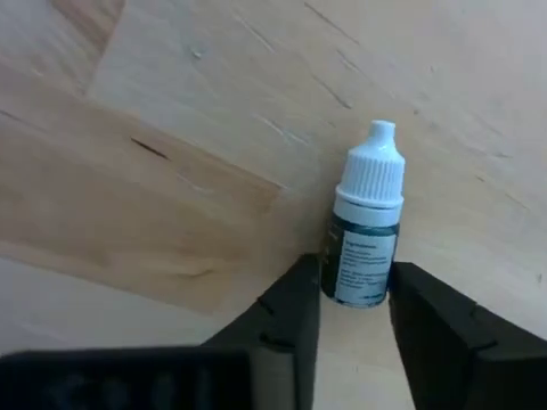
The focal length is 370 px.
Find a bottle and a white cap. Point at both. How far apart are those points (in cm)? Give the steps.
Bottle: at (361, 238), depth ~ 8.9 cm
White cap: at (372, 183), depth ~ 8.6 cm
Gap in the image plane ~ 1.3 cm
Depth gap = 8.9 - 8.6 = 0.3 cm
Straight-line distance = sqrt(gap in the image plane**2 + depth gap**2) = sqrt(1.3**2 + 0.3**2) = 1.3 cm
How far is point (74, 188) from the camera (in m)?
0.082
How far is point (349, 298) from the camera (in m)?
0.094
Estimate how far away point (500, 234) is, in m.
0.122
